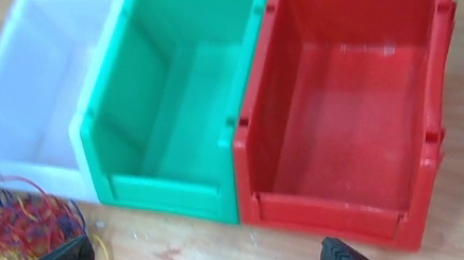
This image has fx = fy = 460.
**Question:** If one sentence says the green plastic bin seen at x=159, y=122 is not left of centre and another says the green plastic bin seen at x=159, y=122 is not right of centre, which sentence is wrong, the second or the first?
**Answer:** the first

**Question:** Would a gripper nudging the green plastic bin seen at x=159, y=122 straight to the image's vertical midline push it right or left?
**Answer:** right

